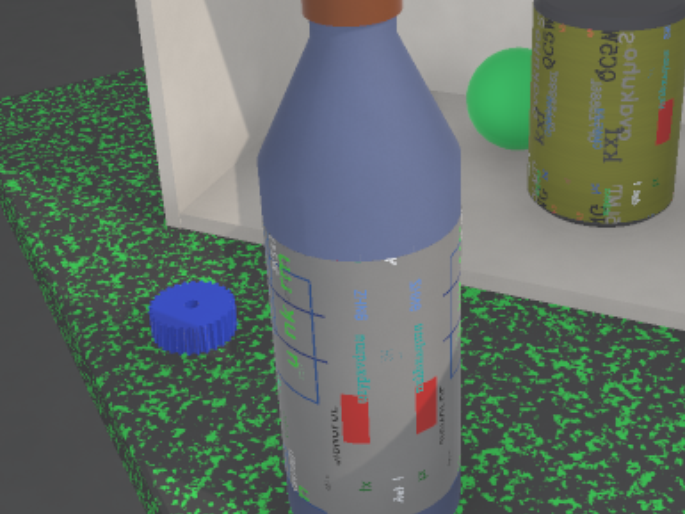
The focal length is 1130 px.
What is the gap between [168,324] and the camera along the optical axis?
49.9 centimetres

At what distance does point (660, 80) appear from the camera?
20.46 inches

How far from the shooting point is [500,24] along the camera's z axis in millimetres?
671

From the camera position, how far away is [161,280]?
0.556 meters

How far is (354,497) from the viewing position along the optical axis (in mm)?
388

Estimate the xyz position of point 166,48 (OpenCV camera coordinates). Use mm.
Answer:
(-87, -103, 551)

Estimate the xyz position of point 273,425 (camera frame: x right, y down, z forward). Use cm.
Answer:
(-2.8, 6.8, 46.0)

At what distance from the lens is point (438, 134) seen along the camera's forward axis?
0.338 m

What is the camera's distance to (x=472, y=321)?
515 millimetres

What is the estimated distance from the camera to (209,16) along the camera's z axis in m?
0.583

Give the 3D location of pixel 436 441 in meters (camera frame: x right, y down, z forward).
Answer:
(0.032, 0.062, 0.386)

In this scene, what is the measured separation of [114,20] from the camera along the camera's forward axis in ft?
9.054
